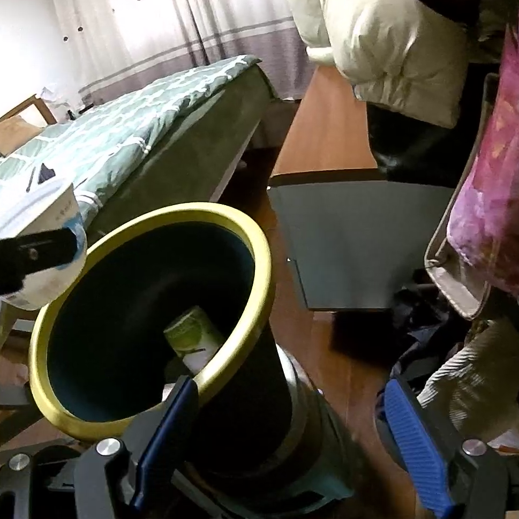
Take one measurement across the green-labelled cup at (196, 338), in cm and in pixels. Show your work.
True size ~ 5.6 cm
Opposite edges: (176, 354), (214, 325)
Apparent size = sqrt((214 - 176)**2 + (354 - 325)**2) = 48 px
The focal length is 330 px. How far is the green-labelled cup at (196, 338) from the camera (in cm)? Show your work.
Depth = focal length * true size / apparent size = 330 * 5.6 / 48 = 38.5 cm
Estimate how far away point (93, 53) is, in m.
2.156
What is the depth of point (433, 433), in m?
0.079
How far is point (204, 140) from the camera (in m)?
1.164
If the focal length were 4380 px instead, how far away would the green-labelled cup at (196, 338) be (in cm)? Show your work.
Depth = focal length * true size / apparent size = 4380 * 5.6 / 48 = 511.0 cm
